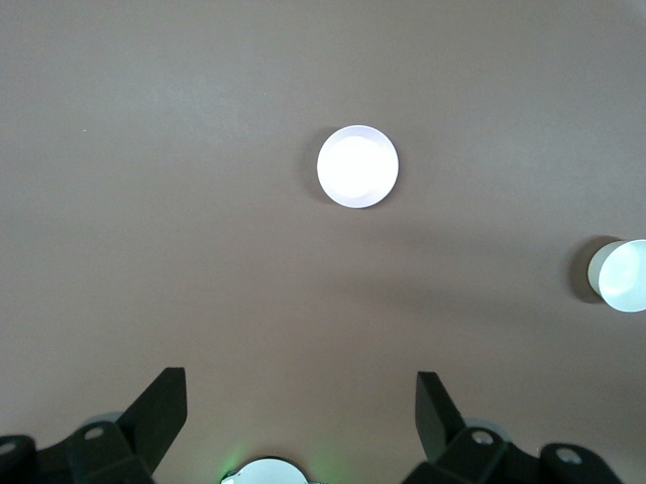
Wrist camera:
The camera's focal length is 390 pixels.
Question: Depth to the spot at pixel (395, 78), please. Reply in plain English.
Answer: Looks like 0.587 m.

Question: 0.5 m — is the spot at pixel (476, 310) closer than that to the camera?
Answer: no

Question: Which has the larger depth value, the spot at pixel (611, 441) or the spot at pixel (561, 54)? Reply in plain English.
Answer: The spot at pixel (611, 441).

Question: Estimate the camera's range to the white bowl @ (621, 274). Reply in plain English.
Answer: About 0.629 m from the camera.

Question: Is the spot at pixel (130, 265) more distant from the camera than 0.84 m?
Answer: no

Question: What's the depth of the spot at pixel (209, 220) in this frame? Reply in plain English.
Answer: Estimated at 0.631 m.

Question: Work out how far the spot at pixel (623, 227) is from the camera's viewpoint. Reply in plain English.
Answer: Roughly 0.633 m.

